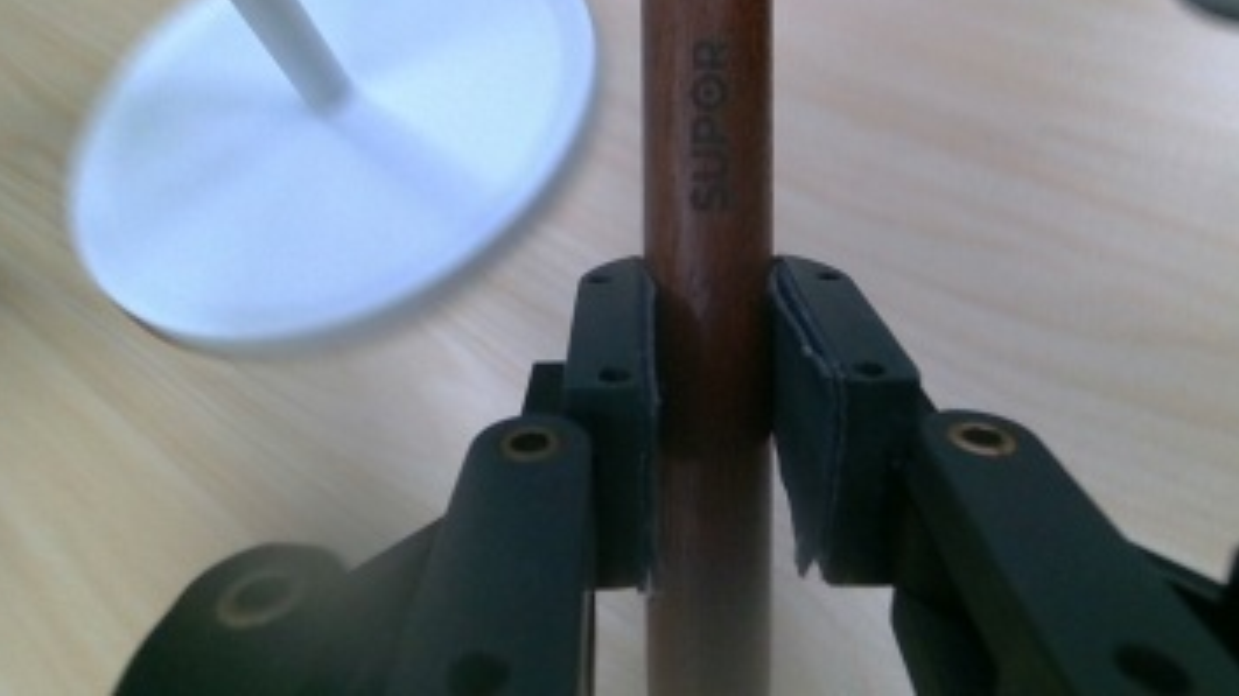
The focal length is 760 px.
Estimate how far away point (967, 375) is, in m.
0.208
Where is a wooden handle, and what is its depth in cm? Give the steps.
Position in the image: (705, 12)
Opposite edges: (655, 276), (764, 275)
Span in pixels = √((764 − 655)² + (276 − 275)²) = 109 px
Actual span ≈ 1.4 cm
Depth = focal length × actual span / span in pixels = 760 × 1.4 / 109 = 9.8 cm
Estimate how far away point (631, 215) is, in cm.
25.3
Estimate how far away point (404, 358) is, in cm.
23.8
